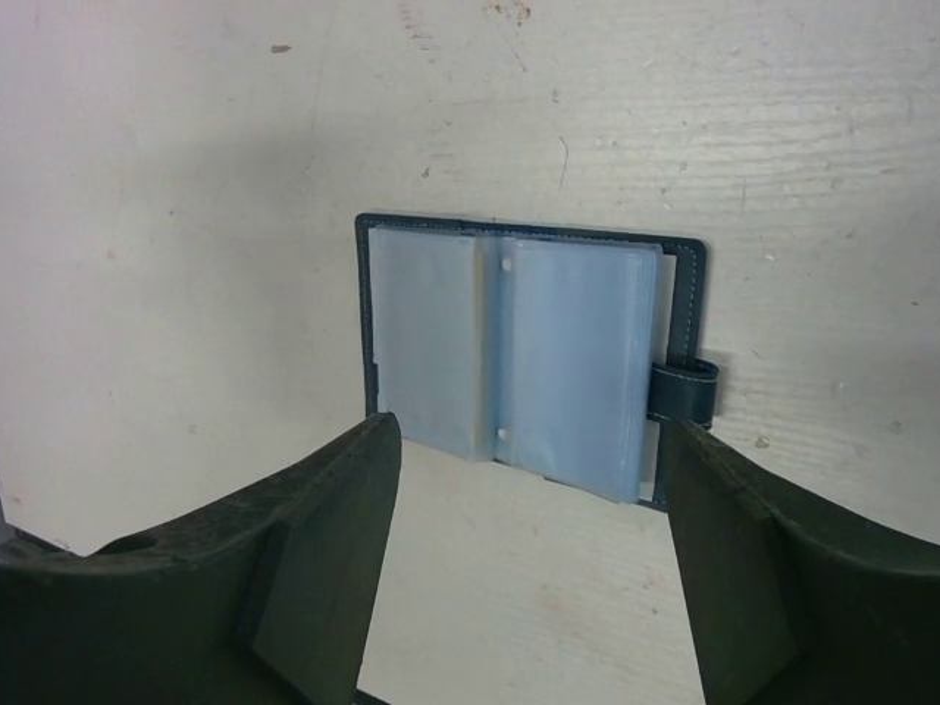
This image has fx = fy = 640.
**Question:** How far the fingers are from the wallet at pixel (530, 322)?
**Answer:** Approximately 0.106 m

